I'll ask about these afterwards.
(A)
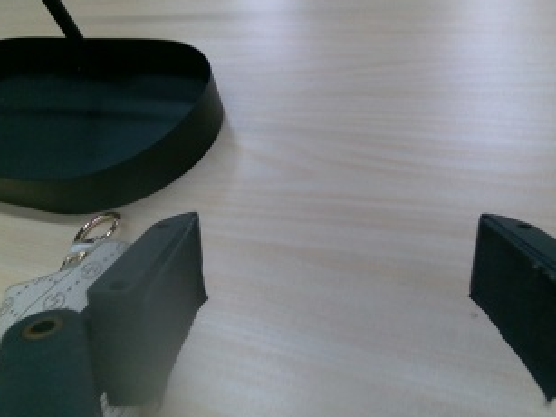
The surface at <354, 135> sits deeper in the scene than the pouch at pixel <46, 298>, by 2.9in.
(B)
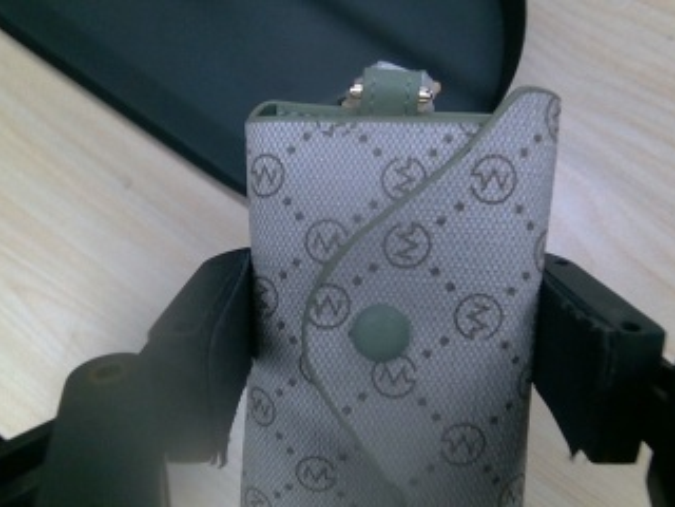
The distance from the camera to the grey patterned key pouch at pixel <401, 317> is 3.1in.
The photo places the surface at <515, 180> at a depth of 2.9in.
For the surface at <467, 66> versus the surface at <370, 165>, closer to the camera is the surface at <370, 165>.
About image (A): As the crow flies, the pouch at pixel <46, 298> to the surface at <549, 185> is 9.5in.
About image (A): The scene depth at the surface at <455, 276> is 6.7in.
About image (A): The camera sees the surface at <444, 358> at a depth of 5.9in.
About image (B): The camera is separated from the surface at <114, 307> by 9.1in.
